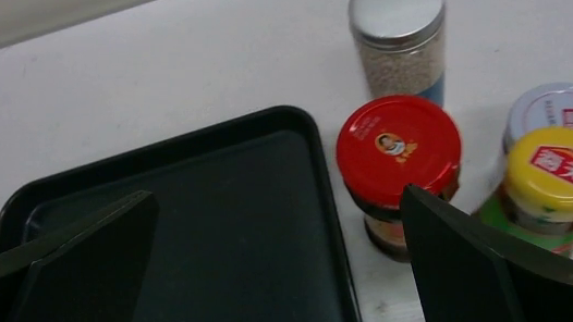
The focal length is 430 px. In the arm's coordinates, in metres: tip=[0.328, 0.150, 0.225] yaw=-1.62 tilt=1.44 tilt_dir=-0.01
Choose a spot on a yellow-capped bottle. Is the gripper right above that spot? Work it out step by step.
Yellow-capped bottle: pixel (551, 182)
Spot straight below the gripper: (370, 311)
Gap right in the picture: about 0.091 m
Gap up in the picture: about 0.001 m
Picture right, in the arm's axes = (cos(yaw), sin(yaw)) = (cos(-1.62), sin(-1.62)) = (-0.049, -0.999)
Picture up, in the arm's axes = (-sin(yaw), cos(yaw)) = (0.999, -0.049)
Move = gap right * picture right + gap up * picture up = 0.091 * (-0.049, -0.999) + 0.001 * (0.999, -0.049) = (-0.003, -0.091) m
Goal = tip + move = (0.328, 0.150) + (-0.003, -0.091) = (0.325, 0.059) m
Distance to move = sqrt((-0.003)^2 + (-0.091)^2) = 0.091 m
Lined up (within 0.02 m)? 0.091 >= 0.02, so no
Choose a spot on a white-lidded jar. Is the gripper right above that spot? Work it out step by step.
White-lidded jar: pixel (567, 112)
Spot straight below the gripper: (370, 311)
Gap right in the picture: about 0.140 m
Gap up in the picture: about 0.084 m
Picture right, in the arm's axes = (cos(yaw), sin(yaw)) = (cos(-1.62), sin(-1.62)) = (-0.049, -0.999)
Picture up, in the arm's axes = (-sin(yaw), cos(yaw)) = (0.999, -0.049)
Move = gap right * picture right + gap up * picture up = 0.140 * (-0.049, -0.999) + 0.084 * (0.999, -0.049) = (0.077, -0.144) m
Goal = tip + move = (0.328, 0.150) + (0.077, -0.144) = (0.405, 0.006) m
Distance to move = sqrt(0.077^2 + (-0.144)^2) = 0.163 m
Lined up (within 0.02 m)? 0.163 >= 0.02, so no
